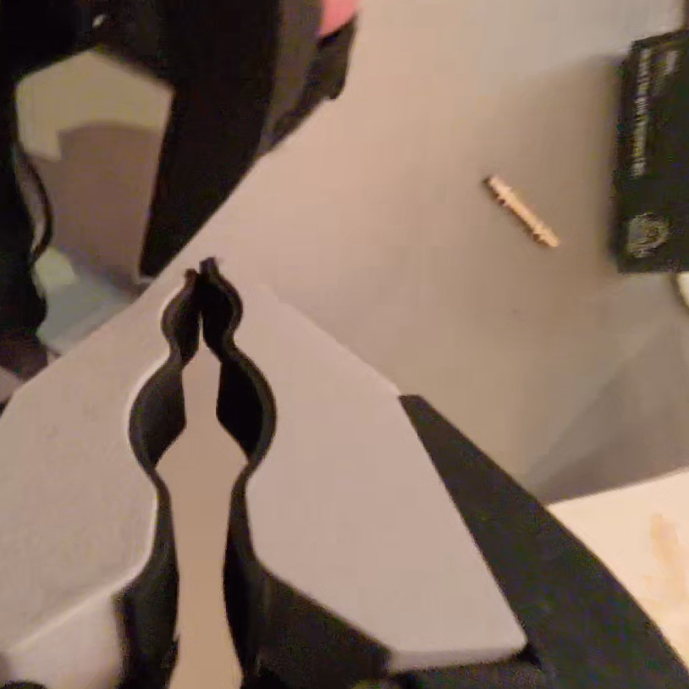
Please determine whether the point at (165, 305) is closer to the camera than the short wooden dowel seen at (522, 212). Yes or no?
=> Yes.
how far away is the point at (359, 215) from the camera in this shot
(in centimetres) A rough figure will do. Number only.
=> 25
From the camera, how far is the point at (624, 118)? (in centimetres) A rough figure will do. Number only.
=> 30
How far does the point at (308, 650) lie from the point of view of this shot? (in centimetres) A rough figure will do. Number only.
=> 7
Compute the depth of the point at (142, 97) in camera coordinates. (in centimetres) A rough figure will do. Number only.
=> 9
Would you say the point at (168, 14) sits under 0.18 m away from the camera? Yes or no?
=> Yes.
